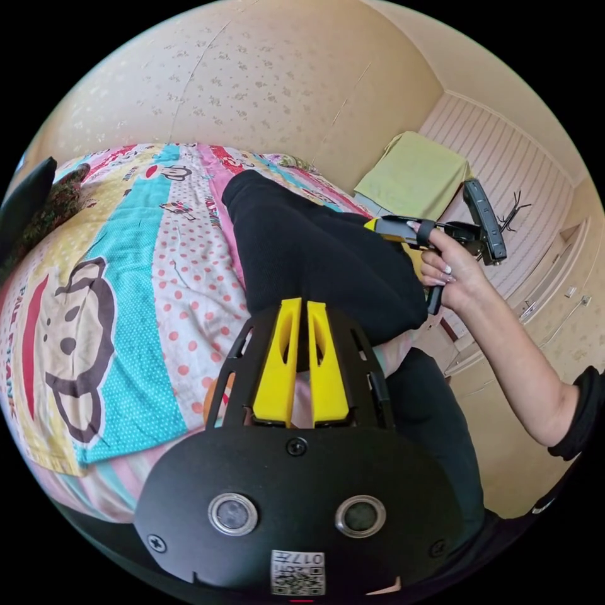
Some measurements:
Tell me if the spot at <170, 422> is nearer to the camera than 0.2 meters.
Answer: Yes.
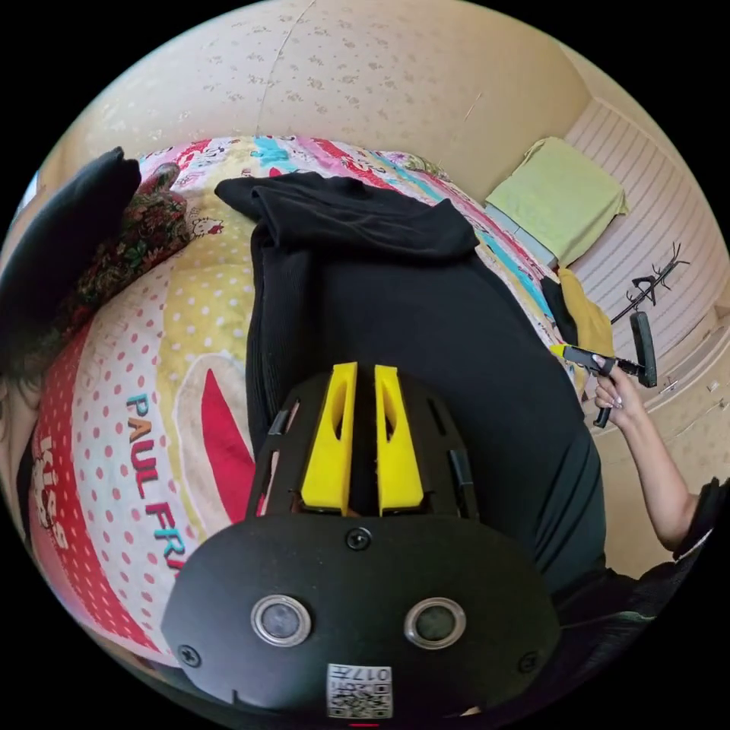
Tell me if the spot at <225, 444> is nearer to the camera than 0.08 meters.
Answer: No.
